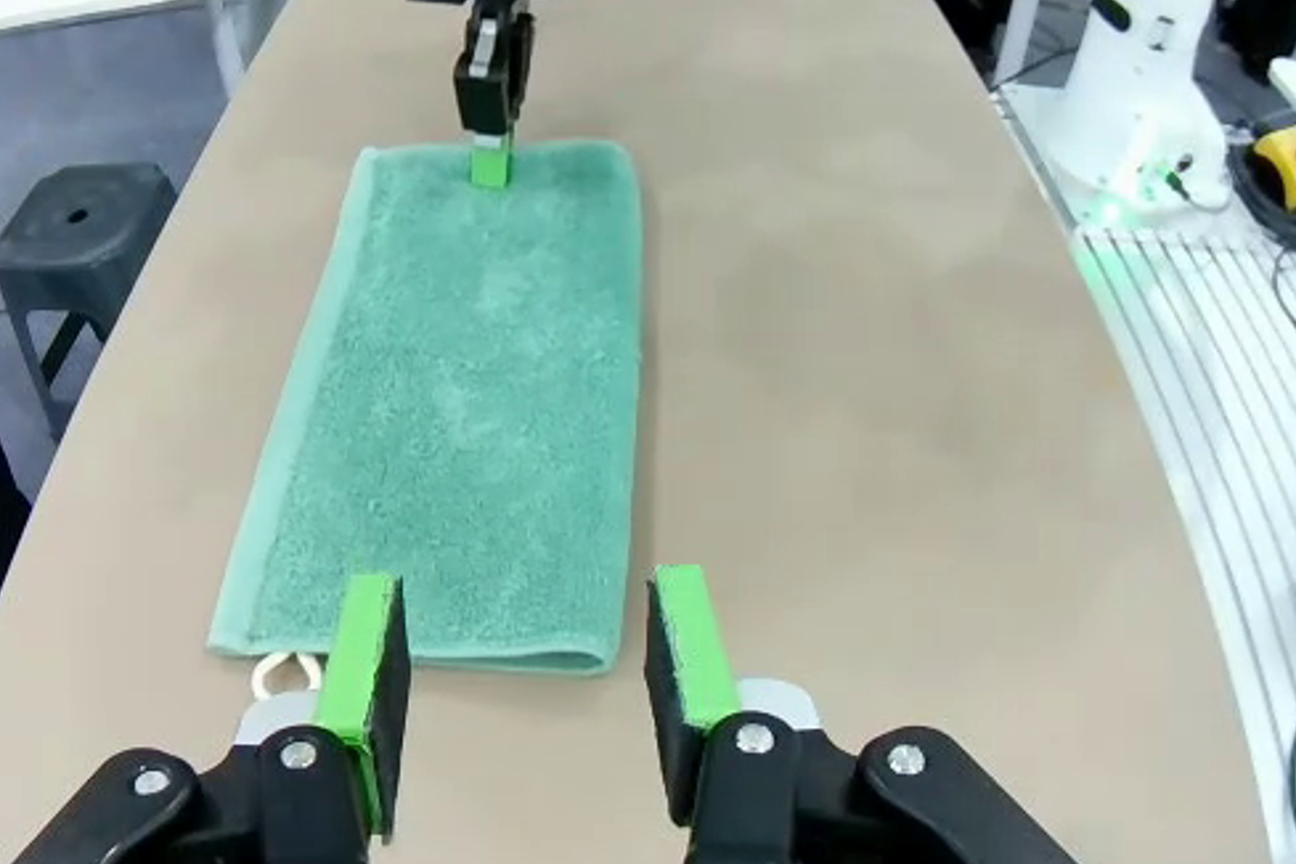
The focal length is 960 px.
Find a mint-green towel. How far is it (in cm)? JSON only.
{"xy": [451, 446], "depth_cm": 47.2}
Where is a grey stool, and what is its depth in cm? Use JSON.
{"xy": [72, 247], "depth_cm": 133.9}
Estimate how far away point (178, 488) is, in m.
0.463
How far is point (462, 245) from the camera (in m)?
0.574
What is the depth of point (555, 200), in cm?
59.9
